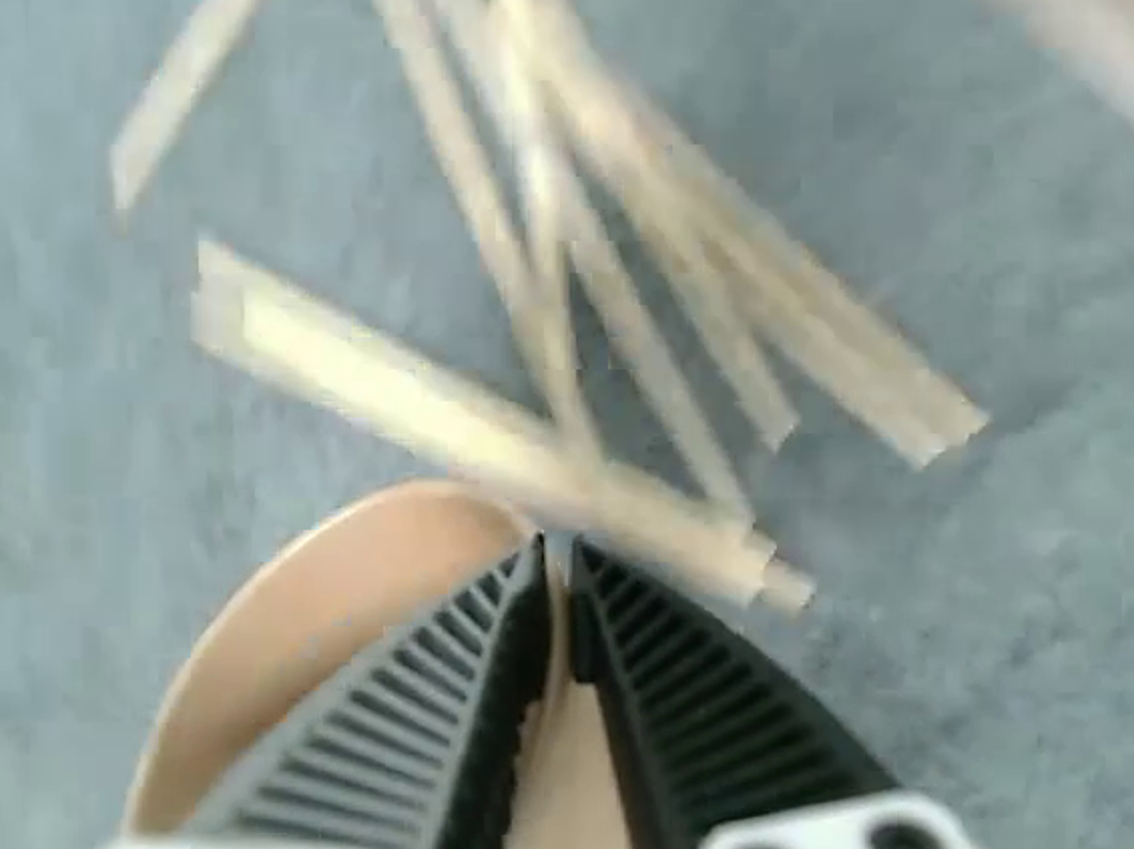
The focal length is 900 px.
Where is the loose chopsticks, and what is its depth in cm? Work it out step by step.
Location: (458, 424)
Opposite edges: (197, 288), (801, 607)
Size in pixels = √((801 − 197)² + (607 − 288)²) = 683 px
True size ≈ 21.1 cm
Depth = focal length × true size / size in pixels = 900 × 21.1 / 683 = 27.8 cm
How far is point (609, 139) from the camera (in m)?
0.278
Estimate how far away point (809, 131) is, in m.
0.277
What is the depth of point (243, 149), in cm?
28.0
